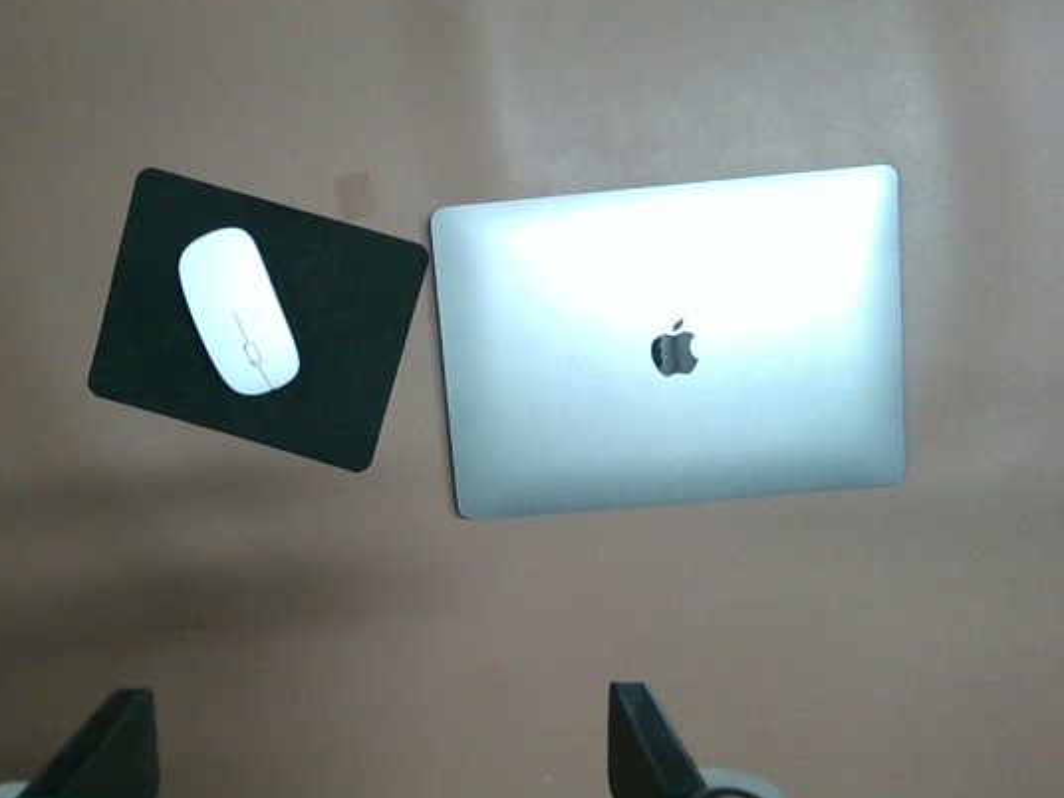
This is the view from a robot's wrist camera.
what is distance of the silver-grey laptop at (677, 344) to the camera 51.1 centimeters
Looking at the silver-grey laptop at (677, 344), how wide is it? 20.8 centimeters
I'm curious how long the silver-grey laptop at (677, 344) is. 30.1 centimeters
